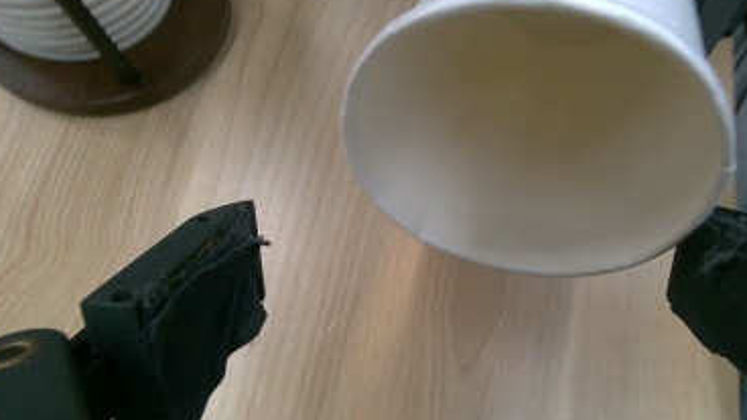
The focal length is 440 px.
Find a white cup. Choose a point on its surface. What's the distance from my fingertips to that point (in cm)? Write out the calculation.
Where the fingertips would meet: at (459, 221), depth: about 11.2 cm
White cup: at (538, 128), depth: about 9.9 cm
Ahead = object depth - fingertip depth = 9.9 - 11.2 = -1.3 cm
Right of the fingertips: about 1.7 cm
Down from the fingertips: about -2.1 cm
Distance = sqrt(ahead^2 + right^2 + down^2) = sqrt((-1.3)^2 + 1.7^2 + (-2.1)^2) = 3.0 cm
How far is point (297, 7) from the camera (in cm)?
21.7
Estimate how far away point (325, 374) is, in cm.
17.2
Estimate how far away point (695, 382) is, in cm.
19.5
